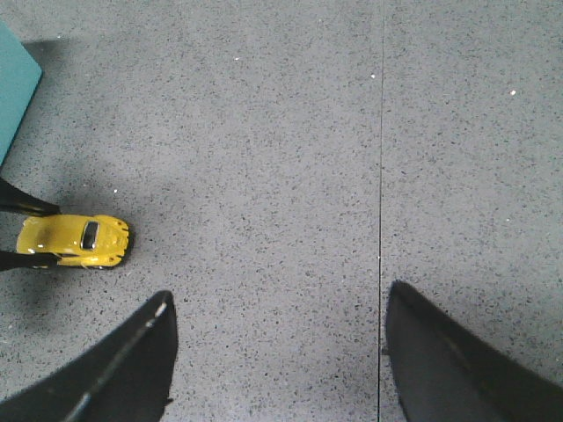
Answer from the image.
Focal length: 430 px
proximity winner pixel [47, 257] vs the blue box at [13, 88]:
pixel [47, 257]
sensor-to-beetle at [76, 239] distance (inches):
14.5
which nearer pixel [47, 79] vs pixel [396, 73]:
pixel [396, 73]
dist pixel [383, 396] to the beetle at [76, 239] (inches):
10.7
deeper of pixel [292, 163] and pixel [383, 396]:
pixel [292, 163]
